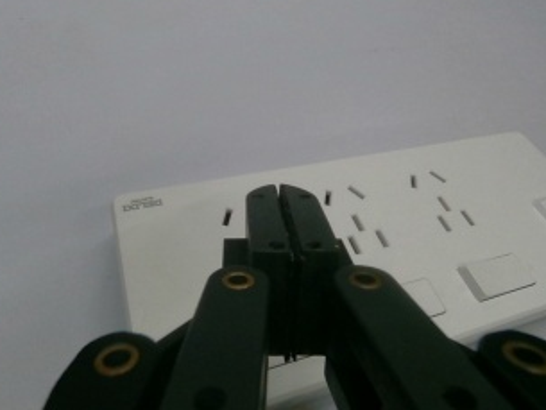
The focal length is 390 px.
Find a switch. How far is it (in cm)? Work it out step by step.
Position in the image: (494, 276)
Opposite edges: (491, 258), (502, 294)
Apparent size = √((502 − 491)² + (294 − 258)²) = 38 px
Physical size ≈ 1.4 cm
Depth = focal length × physical size / apparent size = 390 × 1.4 / 38 = 14.4 cm
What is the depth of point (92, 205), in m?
0.18
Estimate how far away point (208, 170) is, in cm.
19.8
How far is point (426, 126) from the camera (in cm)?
24.0
